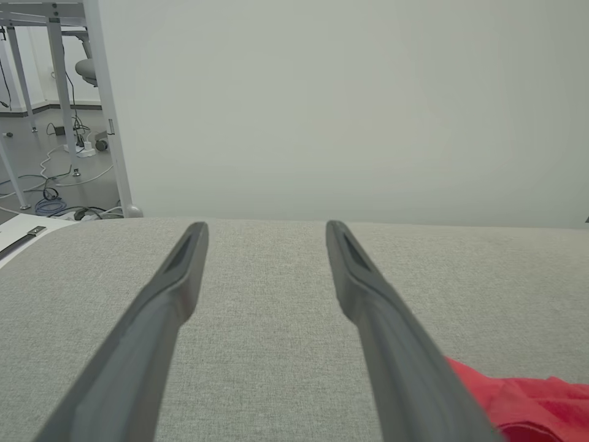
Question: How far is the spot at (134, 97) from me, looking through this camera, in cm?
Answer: 56.8cm.

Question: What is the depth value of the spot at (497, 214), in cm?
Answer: 78.1cm.

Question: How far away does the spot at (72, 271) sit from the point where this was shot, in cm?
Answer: 33.4cm.

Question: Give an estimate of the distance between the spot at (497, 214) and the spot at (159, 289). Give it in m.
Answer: 0.882m.

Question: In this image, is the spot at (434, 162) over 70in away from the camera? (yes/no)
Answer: No.

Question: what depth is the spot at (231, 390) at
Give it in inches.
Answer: 9.3in.

